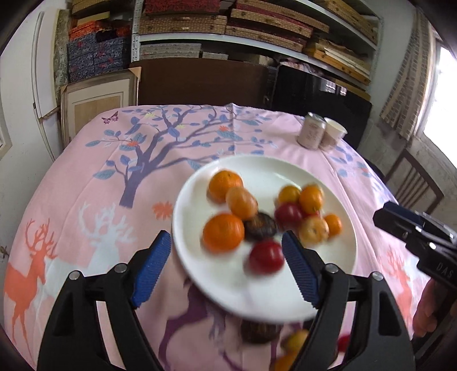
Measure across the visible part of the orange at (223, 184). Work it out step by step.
Physical span: about 4.7 cm
Endpoints: (210, 196), (236, 173)
Apparent span = sqrt((236 - 210)^2 + (196 - 173)^2) = 35 px
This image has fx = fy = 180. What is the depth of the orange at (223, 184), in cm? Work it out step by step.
Distance = focal length * physical span / apparent span = 180 * 4.7 / 35 = 24.2 cm
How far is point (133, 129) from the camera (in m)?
0.383
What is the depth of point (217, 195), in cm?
23.3
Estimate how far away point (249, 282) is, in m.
0.173
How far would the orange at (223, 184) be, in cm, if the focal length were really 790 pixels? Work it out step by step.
Distance = focal length * physical span / apparent span = 790 * 4.7 / 35 = 106.1 cm
